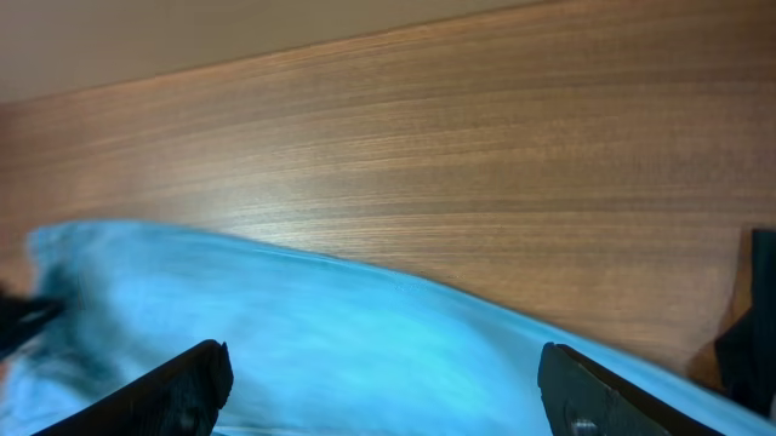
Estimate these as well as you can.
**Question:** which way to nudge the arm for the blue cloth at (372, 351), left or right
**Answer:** left

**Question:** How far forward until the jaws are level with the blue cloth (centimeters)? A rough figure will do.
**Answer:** 23 cm

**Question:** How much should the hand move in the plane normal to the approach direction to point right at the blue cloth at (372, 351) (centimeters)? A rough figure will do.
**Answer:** 1 cm to the left, then 22 cm down

